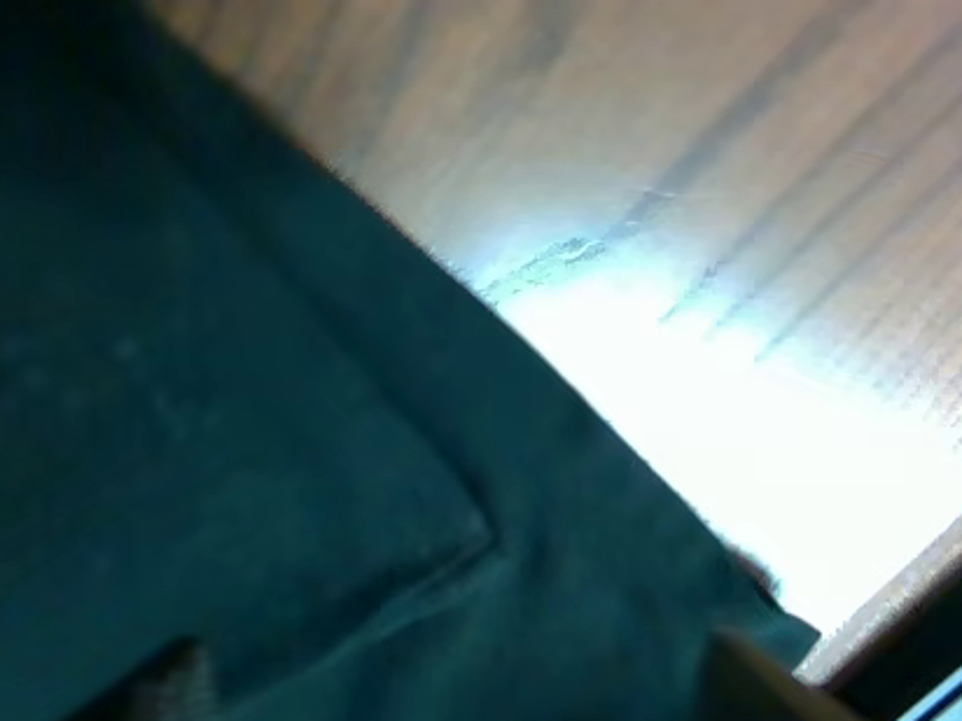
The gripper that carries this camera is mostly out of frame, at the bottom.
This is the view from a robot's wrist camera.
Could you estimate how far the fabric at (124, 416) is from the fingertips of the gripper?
Around 0.098 m, I'd say.

